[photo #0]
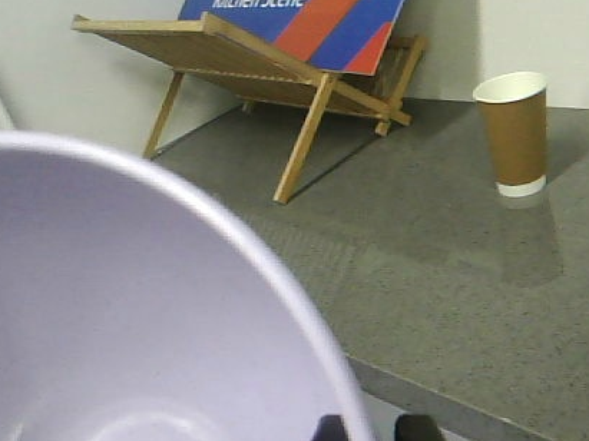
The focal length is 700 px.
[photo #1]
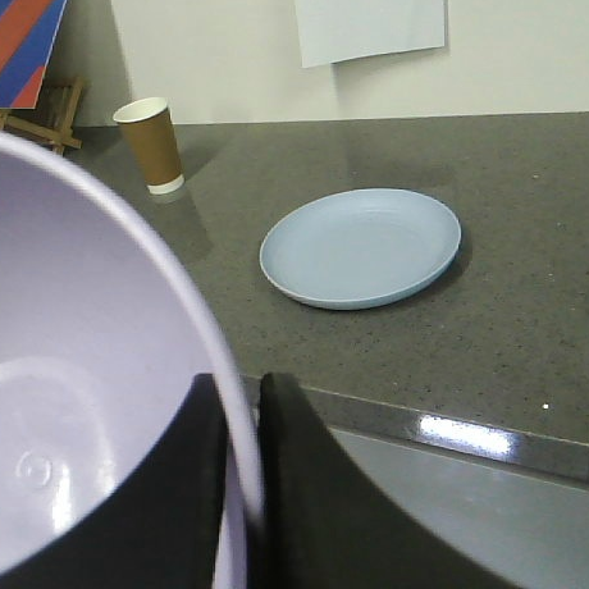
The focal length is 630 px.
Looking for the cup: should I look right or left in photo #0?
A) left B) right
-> B
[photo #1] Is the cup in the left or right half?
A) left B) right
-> A
